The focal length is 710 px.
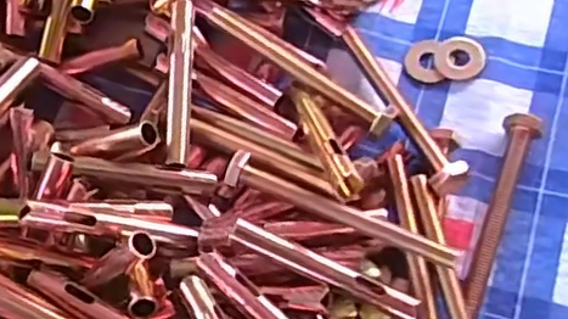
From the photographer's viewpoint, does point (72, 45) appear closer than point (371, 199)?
No

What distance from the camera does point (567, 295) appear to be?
12.34 inches

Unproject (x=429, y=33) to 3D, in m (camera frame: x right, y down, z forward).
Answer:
(0.076, -0.065, 0.380)

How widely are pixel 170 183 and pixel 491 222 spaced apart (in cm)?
14.9

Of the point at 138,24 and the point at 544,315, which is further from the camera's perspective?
the point at 138,24

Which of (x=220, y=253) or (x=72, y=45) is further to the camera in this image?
(x=72, y=45)

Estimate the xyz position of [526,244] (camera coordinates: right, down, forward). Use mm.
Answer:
(109, 39, 327)

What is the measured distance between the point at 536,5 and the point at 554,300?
0.510 ft

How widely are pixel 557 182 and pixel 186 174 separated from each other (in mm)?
173

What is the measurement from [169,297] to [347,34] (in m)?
0.168

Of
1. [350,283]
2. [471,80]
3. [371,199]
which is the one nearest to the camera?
[350,283]

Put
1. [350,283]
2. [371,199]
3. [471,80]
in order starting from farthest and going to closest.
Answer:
1. [471,80]
2. [371,199]
3. [350,283]

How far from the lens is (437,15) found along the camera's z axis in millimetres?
383

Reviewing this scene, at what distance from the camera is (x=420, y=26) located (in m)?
0.382

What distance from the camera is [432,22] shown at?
1.254ft

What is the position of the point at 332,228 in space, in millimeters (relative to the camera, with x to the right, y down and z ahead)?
(21, 30, 314)

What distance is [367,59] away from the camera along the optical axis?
0.366 metres

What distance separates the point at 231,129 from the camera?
34.1 cm

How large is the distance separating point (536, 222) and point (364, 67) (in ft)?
0.368

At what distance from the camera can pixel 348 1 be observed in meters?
0.371

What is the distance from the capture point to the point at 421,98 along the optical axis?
0.365 metres

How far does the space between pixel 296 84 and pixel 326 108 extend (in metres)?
0.019

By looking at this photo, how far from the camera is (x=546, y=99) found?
0.358 m
